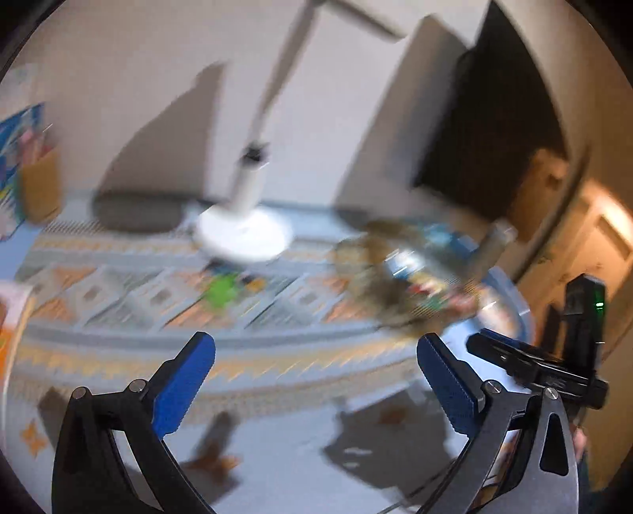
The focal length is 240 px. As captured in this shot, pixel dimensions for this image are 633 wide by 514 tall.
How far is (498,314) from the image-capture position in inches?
19.55

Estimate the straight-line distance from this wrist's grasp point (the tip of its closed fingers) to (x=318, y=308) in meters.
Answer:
0.203

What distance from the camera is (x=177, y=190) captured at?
1.294 feet

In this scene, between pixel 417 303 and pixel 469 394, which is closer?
pixel 469 394

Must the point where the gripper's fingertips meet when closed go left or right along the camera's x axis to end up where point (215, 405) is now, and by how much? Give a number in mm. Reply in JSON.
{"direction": "left", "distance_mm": 90}

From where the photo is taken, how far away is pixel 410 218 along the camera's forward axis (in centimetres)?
63.7

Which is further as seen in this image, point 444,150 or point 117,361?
point 444,150

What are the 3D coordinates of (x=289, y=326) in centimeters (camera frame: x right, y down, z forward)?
(-2.9, 7.6, 29.1)

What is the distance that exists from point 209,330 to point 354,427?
18.9cm

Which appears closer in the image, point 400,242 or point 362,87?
point 362,87

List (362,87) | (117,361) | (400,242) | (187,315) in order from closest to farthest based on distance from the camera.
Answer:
1. (117,361)
2. (187,315)
3. (362,87)
4. (400,242)

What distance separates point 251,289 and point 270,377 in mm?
123

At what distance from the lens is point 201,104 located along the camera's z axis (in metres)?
0.306

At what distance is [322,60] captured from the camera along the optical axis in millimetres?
308

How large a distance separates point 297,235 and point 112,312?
0.338 m

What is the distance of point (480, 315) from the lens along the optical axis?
1.395 feet

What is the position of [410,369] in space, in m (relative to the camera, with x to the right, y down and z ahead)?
(0.135, 0.146, 0.295)

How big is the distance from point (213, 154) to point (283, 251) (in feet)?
0.717

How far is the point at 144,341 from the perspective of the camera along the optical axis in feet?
0.658

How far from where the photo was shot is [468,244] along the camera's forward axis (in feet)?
2.031

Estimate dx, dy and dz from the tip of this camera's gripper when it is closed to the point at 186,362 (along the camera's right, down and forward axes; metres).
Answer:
(-0.049, 0.004, -0.050)

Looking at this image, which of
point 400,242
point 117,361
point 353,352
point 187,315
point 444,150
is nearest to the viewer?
point 117,361

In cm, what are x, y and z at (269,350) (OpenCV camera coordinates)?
(-4.8, 9.6, 25.5)

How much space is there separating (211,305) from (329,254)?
23.8 centimetres

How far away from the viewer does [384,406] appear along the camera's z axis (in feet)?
0.789

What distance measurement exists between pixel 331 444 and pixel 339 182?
468mm

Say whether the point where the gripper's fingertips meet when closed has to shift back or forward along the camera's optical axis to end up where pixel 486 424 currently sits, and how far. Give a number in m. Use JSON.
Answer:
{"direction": "back", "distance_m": 0.084}
